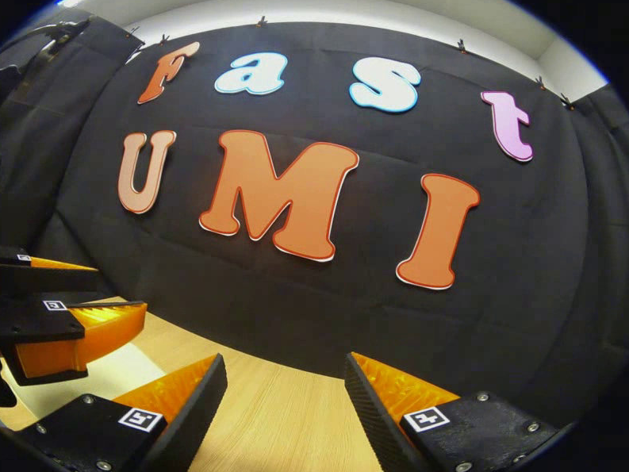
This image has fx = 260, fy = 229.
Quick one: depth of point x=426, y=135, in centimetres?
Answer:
53.8 centimetres, roughly.
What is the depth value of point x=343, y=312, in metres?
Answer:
About 0.580 metres.
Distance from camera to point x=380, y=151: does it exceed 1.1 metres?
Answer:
No
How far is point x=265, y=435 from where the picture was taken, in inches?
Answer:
Close to 13.1 inches.
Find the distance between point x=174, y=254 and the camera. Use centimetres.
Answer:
Somewhere near 63.1 centimetres.
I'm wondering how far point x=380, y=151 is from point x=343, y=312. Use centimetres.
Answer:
About 43.9 centimetres apart.
